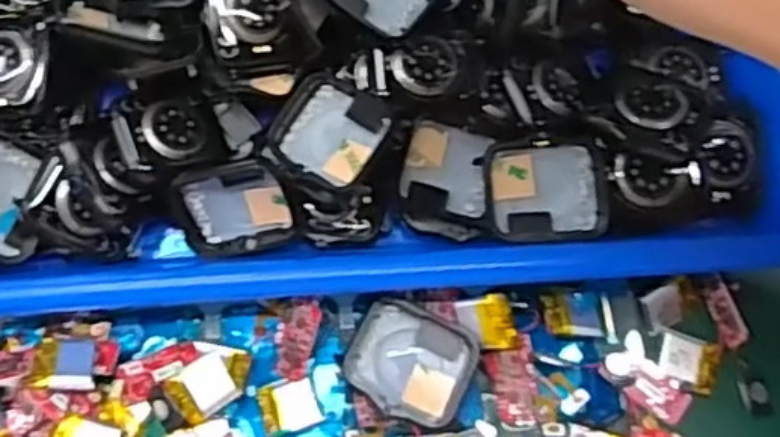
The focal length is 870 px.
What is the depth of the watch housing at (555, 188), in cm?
31.5
